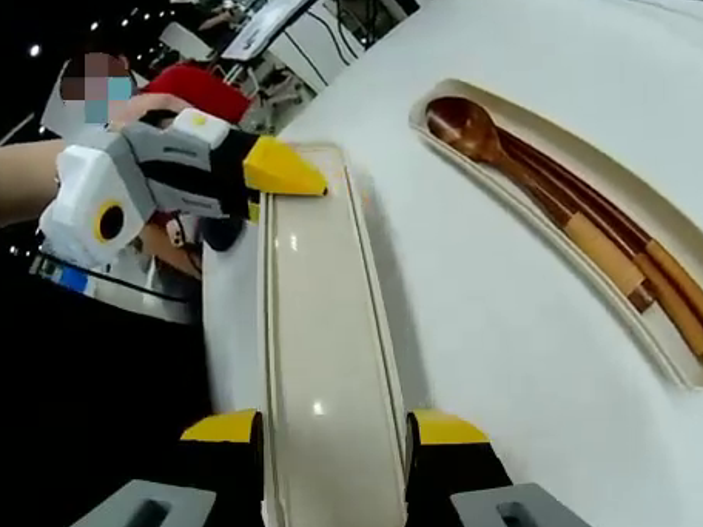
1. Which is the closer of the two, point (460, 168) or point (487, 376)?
Point (487, 376)
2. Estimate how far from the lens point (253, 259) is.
31.5 cm
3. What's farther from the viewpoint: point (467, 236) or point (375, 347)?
Point (467, 236)
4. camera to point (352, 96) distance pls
33.2 cm
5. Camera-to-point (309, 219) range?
16.5 cm
